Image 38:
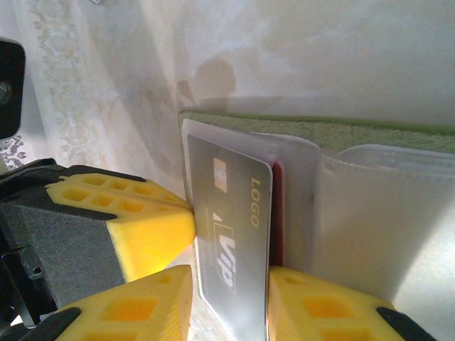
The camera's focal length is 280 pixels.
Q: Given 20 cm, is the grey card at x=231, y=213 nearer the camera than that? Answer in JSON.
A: {"value": true}
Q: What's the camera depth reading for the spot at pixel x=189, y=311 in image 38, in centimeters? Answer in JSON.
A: {"value_cm": 8.8}
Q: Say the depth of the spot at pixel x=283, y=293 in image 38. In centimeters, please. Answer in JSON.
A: {"value_cm": 7.1}
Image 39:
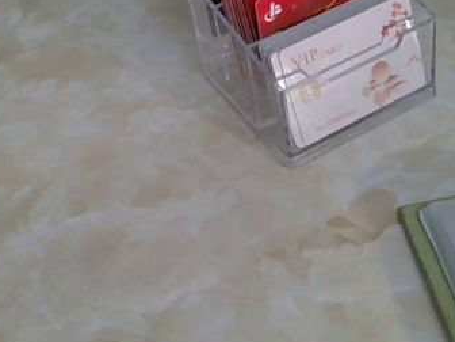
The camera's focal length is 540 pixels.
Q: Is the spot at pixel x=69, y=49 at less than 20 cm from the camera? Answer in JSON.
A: {"value": false}
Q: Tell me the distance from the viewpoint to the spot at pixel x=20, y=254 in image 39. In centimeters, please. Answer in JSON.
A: {"value_cm": 27.2}
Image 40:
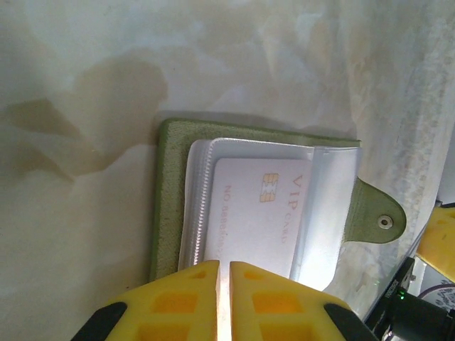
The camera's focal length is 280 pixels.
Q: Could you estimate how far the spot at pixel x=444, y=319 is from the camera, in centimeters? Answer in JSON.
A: {"value_cm": 35.0}
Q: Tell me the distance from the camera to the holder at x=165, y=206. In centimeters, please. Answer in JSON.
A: {"value_cm": 8.7}
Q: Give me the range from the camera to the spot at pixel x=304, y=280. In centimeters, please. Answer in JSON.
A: {"value_cm": 15.8}
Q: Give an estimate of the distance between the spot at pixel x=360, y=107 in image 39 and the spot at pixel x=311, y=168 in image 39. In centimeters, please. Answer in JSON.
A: {"value_cm": 4.5}
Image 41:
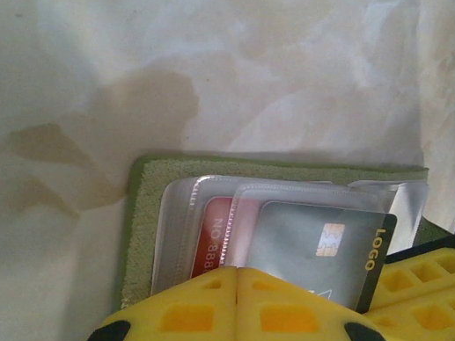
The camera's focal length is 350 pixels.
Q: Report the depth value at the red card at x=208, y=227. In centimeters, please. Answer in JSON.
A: {"value_cm": 8.7}
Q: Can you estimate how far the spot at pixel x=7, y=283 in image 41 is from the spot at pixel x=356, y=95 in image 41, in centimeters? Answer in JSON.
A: {"value_cm": 11.5}
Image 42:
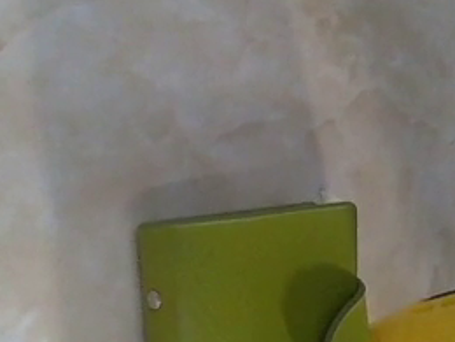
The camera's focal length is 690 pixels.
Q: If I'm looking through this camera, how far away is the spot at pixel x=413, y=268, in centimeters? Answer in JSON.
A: {"value_cm": 29.7}
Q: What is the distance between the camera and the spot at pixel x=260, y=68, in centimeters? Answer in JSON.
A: {"value_cm": 24.9}
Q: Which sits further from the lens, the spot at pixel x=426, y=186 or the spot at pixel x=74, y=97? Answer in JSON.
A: {"value": "spot at pixel x=426, y=186"}
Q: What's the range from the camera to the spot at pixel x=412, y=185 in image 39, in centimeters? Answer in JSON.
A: {"value_cm": 29.8}
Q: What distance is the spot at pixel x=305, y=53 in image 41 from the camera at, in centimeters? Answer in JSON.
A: {"value_cm": 10.0}
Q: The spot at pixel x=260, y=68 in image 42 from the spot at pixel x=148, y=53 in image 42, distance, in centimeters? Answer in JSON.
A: {"value_cm": 4.7}
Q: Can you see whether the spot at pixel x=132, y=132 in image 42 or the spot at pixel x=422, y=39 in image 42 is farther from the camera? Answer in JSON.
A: {"value": "spot at pixel x=422, y=39 in image 42"}
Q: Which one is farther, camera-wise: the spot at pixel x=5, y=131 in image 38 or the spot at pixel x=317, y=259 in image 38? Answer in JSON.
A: {"value": "spot at pixel x=5, y=131 in image 38"}
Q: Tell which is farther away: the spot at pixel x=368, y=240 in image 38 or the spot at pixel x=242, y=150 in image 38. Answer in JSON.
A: {"value": "spot at pixel x=242, y=150 in image 38"}
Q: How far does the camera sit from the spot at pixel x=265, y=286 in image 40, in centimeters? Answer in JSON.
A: {"value_cm": 7.2}
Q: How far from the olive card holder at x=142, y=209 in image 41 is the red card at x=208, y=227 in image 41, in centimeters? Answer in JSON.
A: {"value_cm": 1.7}
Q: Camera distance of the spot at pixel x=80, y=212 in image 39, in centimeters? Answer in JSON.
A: {"value_cm": 28.8}
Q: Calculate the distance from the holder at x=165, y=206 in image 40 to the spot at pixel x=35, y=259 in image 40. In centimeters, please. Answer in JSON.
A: {"value_cm": 3.5}
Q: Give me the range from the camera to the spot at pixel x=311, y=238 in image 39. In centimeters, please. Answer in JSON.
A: {"value_cm": 27.9}
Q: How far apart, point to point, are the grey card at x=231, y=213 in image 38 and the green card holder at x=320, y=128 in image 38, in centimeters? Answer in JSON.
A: {"value_cm": 4.4}
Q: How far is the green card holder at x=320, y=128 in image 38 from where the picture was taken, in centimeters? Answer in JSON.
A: {"value_cm": 7.9}
